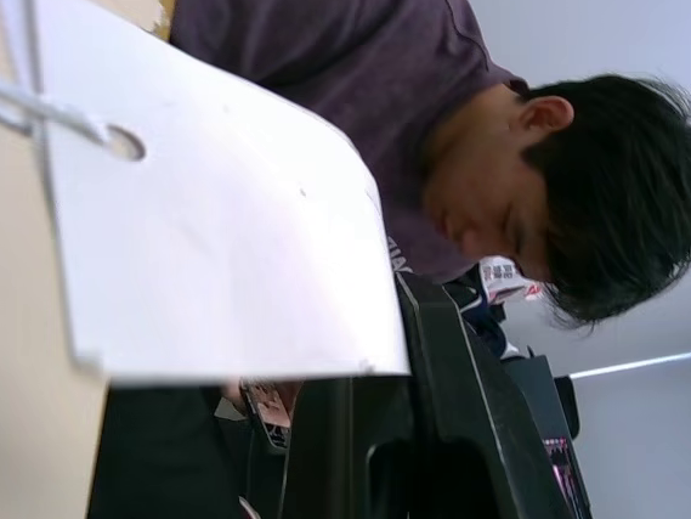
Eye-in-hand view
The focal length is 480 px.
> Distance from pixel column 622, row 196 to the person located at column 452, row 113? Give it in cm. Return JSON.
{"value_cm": 19.4}
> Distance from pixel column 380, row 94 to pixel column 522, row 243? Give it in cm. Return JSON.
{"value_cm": 20.3}
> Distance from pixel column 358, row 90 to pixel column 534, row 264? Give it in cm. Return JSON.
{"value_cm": 23.9}
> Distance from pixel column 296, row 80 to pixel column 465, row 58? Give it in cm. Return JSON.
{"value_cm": 17.2}
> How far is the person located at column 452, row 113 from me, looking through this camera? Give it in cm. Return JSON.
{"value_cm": 50.4}
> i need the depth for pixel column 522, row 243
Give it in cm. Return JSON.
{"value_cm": 44.8}
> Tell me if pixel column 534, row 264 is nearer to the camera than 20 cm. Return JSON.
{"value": false}
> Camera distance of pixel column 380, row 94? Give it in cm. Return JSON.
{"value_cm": 48.0}
